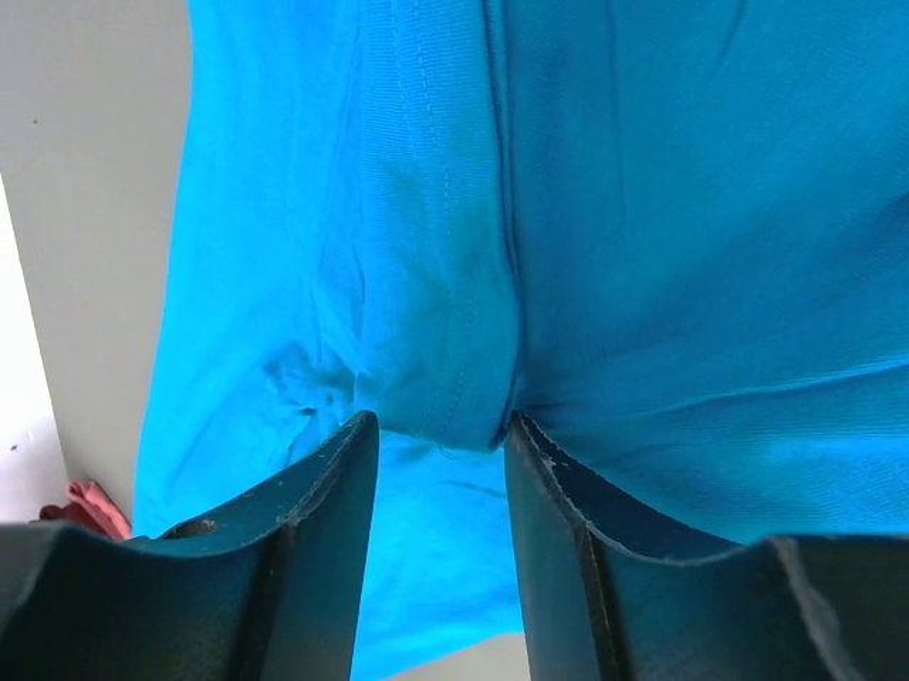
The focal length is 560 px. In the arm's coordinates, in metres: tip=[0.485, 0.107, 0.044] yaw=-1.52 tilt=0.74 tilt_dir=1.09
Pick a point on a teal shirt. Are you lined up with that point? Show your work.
Teal shirt: at (639, 213)
Going straight down, the gripper lands at: (462, 403)
Offset right in the image ≈ 0.038 m
Offset up in the image ≈ 0.059 m
Image right, in the arm's axes = (cos(yaw), sin(yaw)) = (cos(-1.52), sin(-1.52)) = (0.051, -0.999)
Image up, in the arm's axes = (-sin(yaw), cos(yaw)) = (0.999, 0.051)
Move = offset right × image right + offset up × image up = 0.038 × (0.051, -0.999) + 0.059 × (0.999, 0.051) = (0.061, -0.035) m
Goal = tip + move = (0.485, 0.107) + (0.061, -0.035) = (0.546, 0.072) m
Distance to move = √(0.061² + (-0.035)²) = 0.070 m
Lined up (within 0.02 m)? 0.070 ≥ 0.02, so no
